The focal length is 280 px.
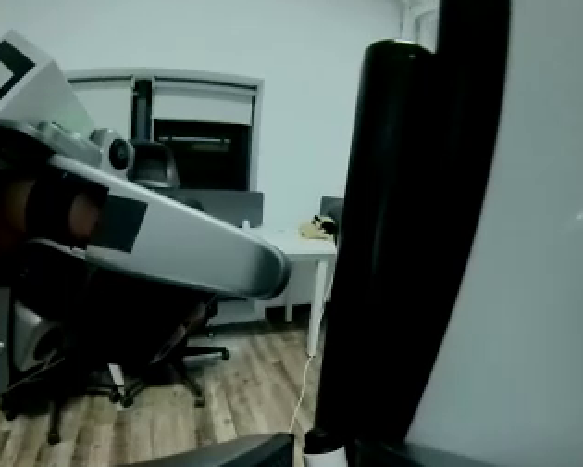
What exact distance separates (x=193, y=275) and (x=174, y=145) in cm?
218.7

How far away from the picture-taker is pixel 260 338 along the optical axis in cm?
195.9

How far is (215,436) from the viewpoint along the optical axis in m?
1.089

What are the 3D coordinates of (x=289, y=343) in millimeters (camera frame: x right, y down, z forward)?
(-23, 783, 1893)

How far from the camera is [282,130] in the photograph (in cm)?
208.5

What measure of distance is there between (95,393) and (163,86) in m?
2.014

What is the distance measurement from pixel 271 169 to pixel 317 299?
3.294ft

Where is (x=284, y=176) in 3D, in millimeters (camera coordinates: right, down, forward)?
(-57, -425, 2144)

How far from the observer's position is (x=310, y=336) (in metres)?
1.802

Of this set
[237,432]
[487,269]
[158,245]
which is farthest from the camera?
[237,432]

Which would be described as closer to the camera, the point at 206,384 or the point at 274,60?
the point at 206,384

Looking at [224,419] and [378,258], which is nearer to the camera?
[378,258]

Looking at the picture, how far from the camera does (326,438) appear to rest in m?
0.086

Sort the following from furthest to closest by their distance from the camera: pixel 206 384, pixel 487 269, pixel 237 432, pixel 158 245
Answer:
1. pixel 206 384
2. pixel 237 432
3. pixel 158 245
4. pixel 487 269

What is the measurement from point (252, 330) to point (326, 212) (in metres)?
1.073

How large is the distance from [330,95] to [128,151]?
2.268 metres

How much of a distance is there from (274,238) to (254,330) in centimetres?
77.4

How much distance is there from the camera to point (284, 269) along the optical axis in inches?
4.54

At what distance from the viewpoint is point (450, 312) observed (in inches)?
2.46

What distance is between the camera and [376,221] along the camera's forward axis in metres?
0.073

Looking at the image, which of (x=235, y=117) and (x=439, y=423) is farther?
(x=235, y=117)

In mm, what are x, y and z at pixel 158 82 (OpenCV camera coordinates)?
(-915, -1065, 1840)

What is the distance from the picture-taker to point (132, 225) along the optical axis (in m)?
0.096
